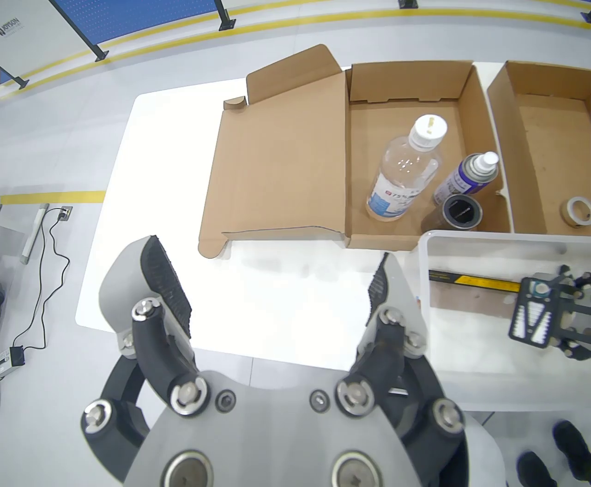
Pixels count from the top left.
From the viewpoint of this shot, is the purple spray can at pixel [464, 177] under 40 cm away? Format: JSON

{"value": true}

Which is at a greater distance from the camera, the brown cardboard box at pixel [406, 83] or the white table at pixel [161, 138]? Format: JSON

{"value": "white table"}

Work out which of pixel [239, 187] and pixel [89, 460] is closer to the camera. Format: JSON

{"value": "pixel [239, 187]"}

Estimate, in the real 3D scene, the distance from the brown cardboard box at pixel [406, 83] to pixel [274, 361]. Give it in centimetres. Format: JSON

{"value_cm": 108.9}

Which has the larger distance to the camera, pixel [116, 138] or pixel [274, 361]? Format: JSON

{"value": "pixel [116, 138]"}

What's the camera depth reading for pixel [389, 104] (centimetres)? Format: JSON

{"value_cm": 41.9}

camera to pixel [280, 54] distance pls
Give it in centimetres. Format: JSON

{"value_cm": 157.9}

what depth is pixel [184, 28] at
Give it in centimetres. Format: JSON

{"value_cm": 194.1}

